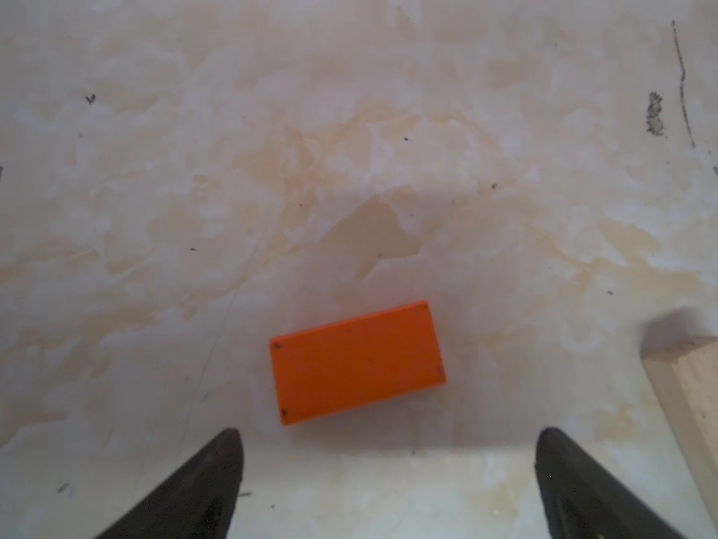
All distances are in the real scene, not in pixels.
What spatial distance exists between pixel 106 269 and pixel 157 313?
0.029m

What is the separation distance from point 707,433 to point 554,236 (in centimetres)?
8.5

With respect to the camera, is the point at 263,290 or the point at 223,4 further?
the point at 223,4

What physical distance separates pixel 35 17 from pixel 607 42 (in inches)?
11.14

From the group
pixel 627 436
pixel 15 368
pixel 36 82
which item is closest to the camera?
pixel 627 436

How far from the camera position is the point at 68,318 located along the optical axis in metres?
0.143

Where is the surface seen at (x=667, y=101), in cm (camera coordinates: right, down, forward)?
(15.0, -7.7, 14.2)

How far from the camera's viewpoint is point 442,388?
0.128m

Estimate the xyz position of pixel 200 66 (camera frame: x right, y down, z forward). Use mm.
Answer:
(-75, -91, 160)

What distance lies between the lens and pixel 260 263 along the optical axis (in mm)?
141

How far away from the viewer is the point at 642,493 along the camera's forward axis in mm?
115

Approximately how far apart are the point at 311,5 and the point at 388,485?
209 mm

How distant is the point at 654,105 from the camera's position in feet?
0.466

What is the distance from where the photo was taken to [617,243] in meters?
0.132

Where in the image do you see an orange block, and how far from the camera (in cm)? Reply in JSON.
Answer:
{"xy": [357, 361], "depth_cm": 11.8}

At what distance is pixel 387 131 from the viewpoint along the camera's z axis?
14.8 cm

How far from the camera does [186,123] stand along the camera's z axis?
155 mm

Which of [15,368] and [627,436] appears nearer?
[627,436]
